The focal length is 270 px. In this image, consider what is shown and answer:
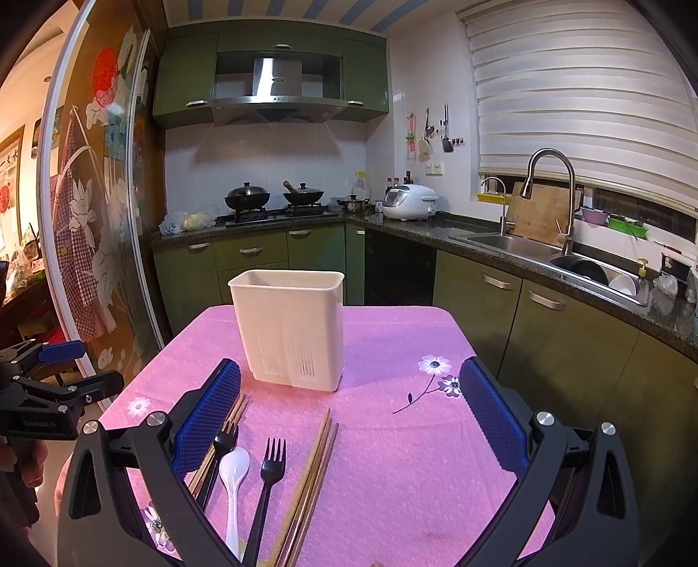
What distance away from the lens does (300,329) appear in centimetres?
32.1

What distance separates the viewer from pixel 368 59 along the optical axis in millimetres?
1559

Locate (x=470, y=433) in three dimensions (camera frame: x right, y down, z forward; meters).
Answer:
(0.152, 0.178, 0.268)

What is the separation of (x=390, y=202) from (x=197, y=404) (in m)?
1.535

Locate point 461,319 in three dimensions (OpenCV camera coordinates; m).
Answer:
(0.437, 0.118, 0.951)

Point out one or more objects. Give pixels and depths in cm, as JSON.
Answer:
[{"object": "white utensil holder", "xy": [289, 329], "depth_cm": 32.3}, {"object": "white spoon", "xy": [233, 484], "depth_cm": 20.4}]

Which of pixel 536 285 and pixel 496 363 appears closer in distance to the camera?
pixel 536 285

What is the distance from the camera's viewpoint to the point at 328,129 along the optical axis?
2.036m

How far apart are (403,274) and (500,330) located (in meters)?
0.580

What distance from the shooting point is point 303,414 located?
31.7 centimetres

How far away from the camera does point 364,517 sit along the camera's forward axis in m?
0.182

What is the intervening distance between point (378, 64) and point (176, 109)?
1.566m

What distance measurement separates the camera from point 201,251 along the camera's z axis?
144.1cm

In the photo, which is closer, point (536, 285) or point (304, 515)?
point (304, 515)

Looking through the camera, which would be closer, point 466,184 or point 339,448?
point 339,448

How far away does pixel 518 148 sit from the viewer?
1.089 metres

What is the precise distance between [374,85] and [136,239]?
6.467 ft

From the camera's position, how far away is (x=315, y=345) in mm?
326
